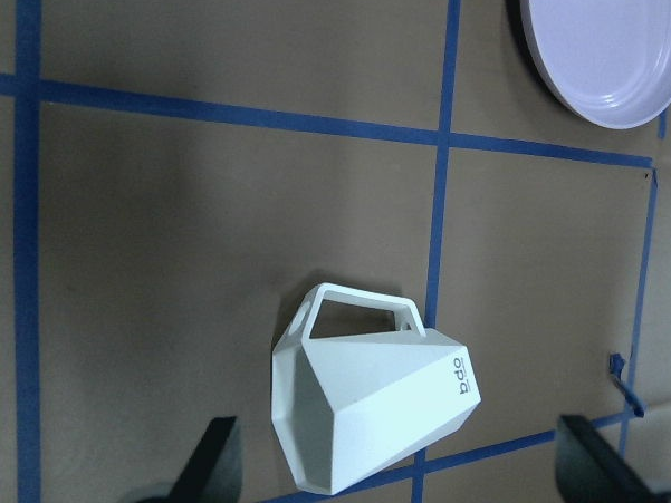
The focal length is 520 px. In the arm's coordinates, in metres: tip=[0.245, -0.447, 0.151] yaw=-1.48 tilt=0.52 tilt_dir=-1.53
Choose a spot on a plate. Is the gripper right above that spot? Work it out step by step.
Plate: at (614, 31)
Where the gripper would land: (247, 308)
Gap right in the picture ≈ 0.311 m
Gap up in the picture ≈ 0.189 m
Picture right, in the arm's axes = (cos(yaw), sin(yaw)) = (cos(-1.48), sin(-1.48)) = (0.091, -0.996)
Picture up, in the arm's axes = (-sin(yaw), cos(yaw)) = (0.996, 0.091)
Move = gap right × picture right + gap up × picture up = 0.311 × (0.091, -0.996) + 0.189 × (0.996, 0.091) = (0.217, -0.293) m
Target = tip + move = (0.245, -0.447) + (0.217, -0.293) = (0.462, -0.740) m
Distance to move = √(0.217² + (-0.293)²) = 0.365 m
Lined up (within 0.02 m)? 0.365 ≥ 0.02, so no
